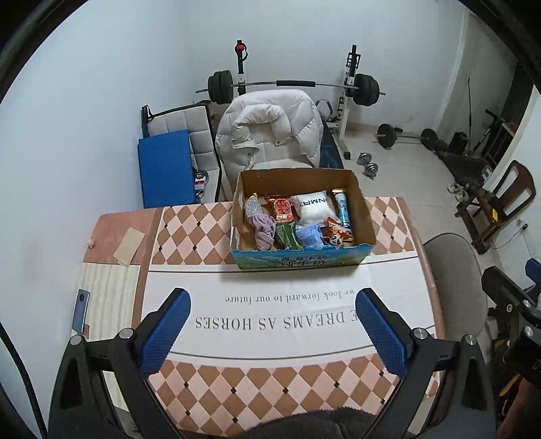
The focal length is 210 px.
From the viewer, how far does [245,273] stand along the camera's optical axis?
20.33 inches

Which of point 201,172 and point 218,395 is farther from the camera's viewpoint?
point 201,172

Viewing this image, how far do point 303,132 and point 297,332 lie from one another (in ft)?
3.144

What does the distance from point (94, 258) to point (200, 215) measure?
441 mm

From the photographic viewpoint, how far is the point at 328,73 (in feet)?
5.047

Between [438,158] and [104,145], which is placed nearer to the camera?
[104,145]

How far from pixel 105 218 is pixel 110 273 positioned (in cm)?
25.8

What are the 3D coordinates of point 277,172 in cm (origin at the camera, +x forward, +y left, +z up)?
(55.7, -1.3, 15.9)

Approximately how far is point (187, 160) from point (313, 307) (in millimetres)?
911

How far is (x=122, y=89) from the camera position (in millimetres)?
620

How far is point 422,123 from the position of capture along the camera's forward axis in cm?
190.3

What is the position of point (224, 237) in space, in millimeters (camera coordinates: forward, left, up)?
(573, 136, -20)

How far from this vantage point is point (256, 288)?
1.622ft

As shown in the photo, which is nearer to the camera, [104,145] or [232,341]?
[232,341]

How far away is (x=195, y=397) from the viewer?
341mm

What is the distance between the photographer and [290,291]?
488 mm

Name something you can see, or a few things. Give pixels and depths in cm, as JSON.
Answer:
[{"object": "cardboard box", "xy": [300, 260], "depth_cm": 47.1}, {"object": "table", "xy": [399, 243], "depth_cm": 54.5}, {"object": "white banner", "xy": [270, 314], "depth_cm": 45.8}, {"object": "silvery packet", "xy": [253, 207], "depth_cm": 56.7}]

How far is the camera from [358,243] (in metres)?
0.520
